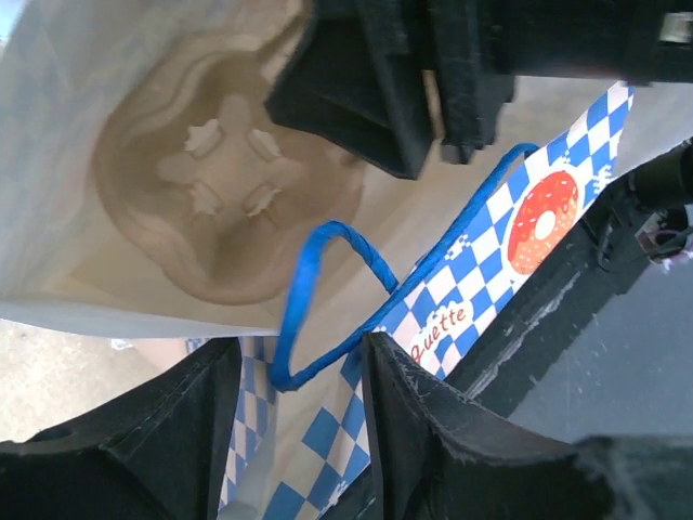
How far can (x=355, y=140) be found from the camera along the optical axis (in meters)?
0.179

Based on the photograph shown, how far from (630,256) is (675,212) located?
7.5cm

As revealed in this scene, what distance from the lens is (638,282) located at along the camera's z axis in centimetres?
53.9

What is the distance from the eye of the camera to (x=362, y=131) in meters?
0.179

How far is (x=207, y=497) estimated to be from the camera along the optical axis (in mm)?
105

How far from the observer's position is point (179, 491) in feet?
0.277

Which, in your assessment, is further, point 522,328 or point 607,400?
point 607,400

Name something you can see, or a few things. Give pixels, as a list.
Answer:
- blue handle [327,283]

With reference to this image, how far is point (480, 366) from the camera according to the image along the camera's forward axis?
455mm

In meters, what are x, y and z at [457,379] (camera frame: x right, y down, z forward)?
(0.105, 0.114, 0.447)

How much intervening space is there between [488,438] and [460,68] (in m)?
0.095

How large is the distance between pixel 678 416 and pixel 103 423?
66.1 centimetres

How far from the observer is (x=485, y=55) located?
0.410 ft

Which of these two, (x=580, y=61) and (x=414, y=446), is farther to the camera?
(x=580, y=61)

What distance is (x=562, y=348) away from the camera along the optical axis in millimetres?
493

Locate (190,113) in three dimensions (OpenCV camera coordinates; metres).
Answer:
(-0.071, -0.067, 0.208)

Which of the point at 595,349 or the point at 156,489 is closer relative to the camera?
the point at 156,489

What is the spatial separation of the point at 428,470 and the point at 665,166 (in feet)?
1.777
